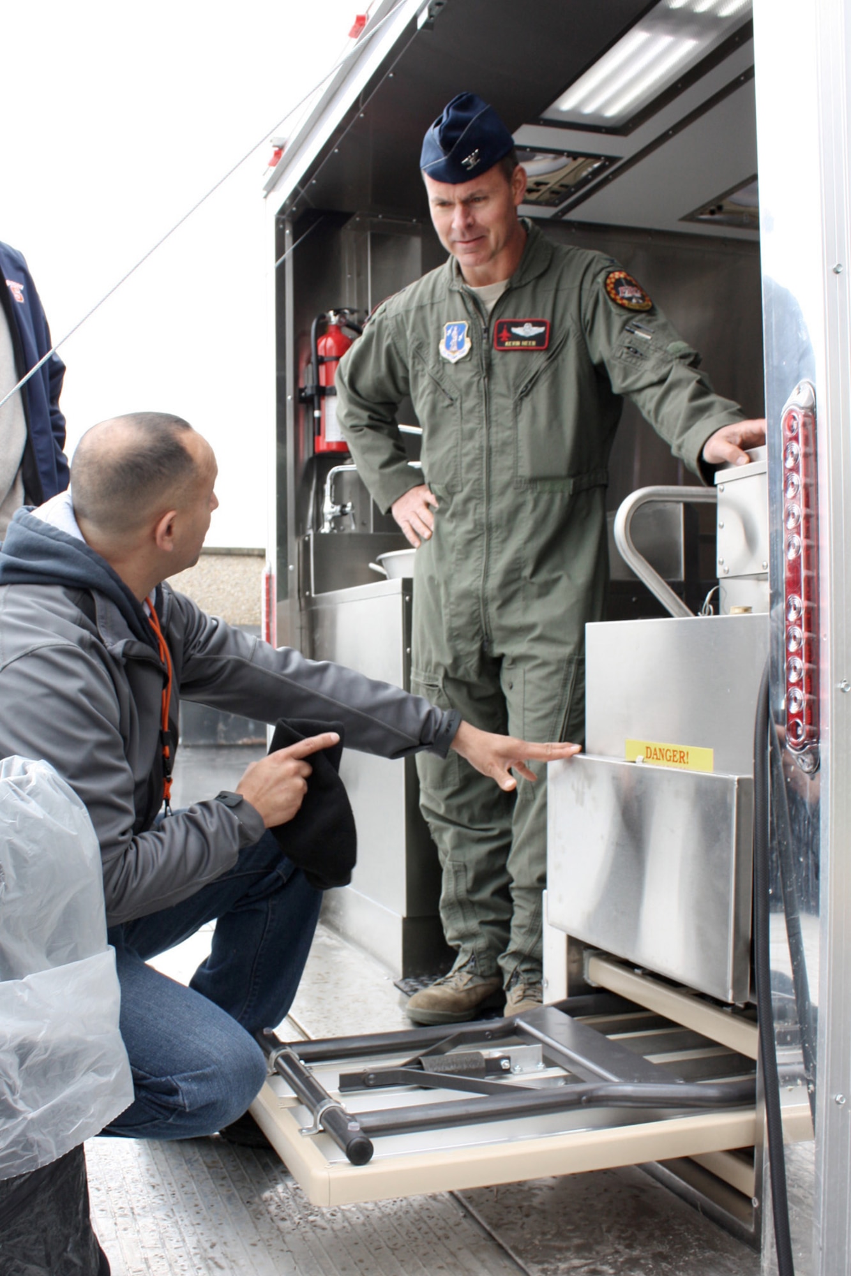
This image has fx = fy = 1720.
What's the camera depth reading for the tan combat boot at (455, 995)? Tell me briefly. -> Estimated at 3.53 m.
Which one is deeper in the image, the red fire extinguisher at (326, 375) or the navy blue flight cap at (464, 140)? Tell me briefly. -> It would be the red fire extinguisher.
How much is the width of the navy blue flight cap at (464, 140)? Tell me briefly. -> Something like 0.15 m.
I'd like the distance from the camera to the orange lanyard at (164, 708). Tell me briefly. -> 2.85 m from the camera.
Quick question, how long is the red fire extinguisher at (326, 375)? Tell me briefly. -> Probably 0.37 m.
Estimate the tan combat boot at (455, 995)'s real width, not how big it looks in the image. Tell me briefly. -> Probably around 0.10 m.
